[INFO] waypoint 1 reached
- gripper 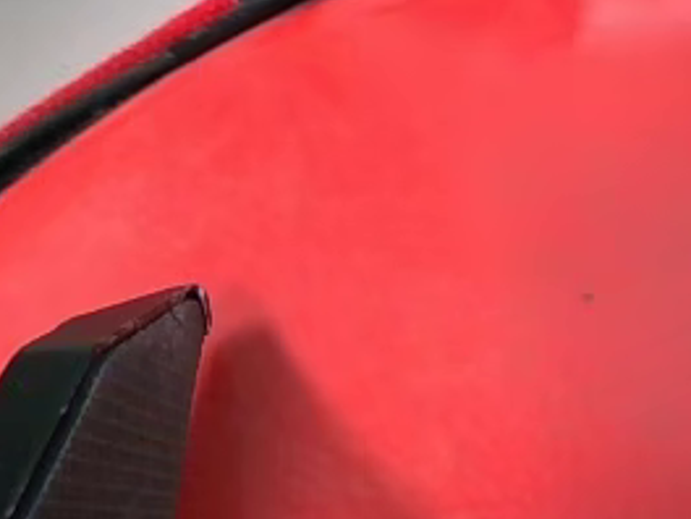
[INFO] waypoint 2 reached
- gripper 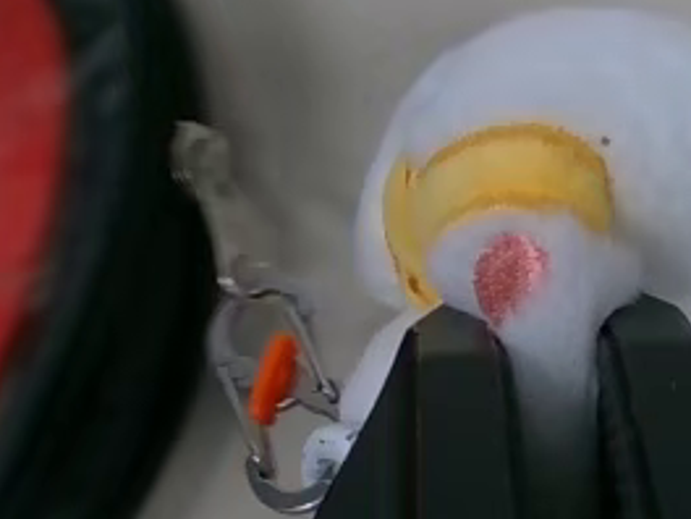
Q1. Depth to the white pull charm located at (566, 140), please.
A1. Looks like 8.9 cm.

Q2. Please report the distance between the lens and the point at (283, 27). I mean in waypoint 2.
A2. Around 19.3 cm.

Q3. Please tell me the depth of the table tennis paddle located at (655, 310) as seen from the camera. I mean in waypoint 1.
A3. Depth: 10.5 cm.

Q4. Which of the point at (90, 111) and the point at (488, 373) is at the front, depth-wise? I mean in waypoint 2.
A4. Should be the point at (488, 373).

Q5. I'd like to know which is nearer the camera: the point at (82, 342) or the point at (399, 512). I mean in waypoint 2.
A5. It looks like the point at (399, 512) is nearer.

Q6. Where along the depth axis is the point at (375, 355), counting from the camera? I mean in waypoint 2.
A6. I'd estimate 10.0 cm.

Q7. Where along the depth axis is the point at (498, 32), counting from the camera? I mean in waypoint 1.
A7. Approximately 12.1 cm.

